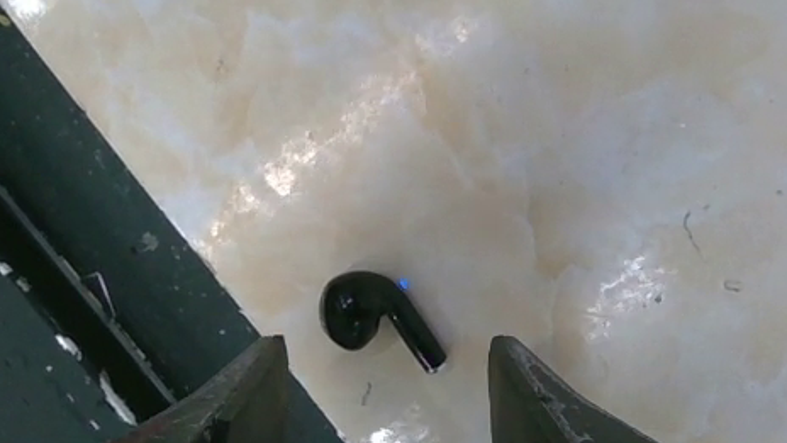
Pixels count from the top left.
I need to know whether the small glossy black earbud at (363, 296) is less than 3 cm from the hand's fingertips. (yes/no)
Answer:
yes
